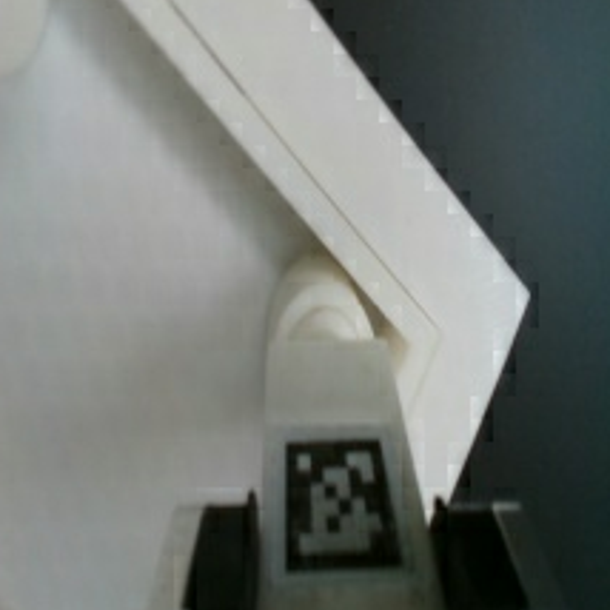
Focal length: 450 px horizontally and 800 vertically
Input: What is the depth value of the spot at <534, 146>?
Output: It's 15.9 centimetres away.
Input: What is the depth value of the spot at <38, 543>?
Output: It's 16.0 centimetres away.
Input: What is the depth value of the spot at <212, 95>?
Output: It's 11.9 centimetres away.
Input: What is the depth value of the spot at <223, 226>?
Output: It's 15.0 centimetres away.
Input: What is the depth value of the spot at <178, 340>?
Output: It's 15.4 centimetres away.
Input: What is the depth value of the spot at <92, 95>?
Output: It's 14.1 centimetres away.
